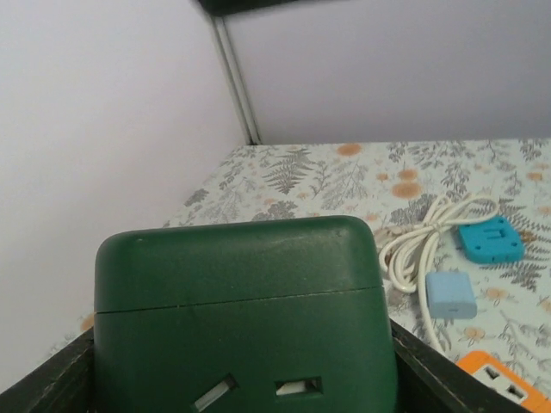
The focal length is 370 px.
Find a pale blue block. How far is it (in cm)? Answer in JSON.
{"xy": [449, 294], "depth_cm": 37.4}
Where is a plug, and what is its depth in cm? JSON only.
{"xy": [492, 245], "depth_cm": 41.9}
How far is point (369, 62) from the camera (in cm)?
66.7
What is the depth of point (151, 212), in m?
0.665
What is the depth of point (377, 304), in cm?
7.3
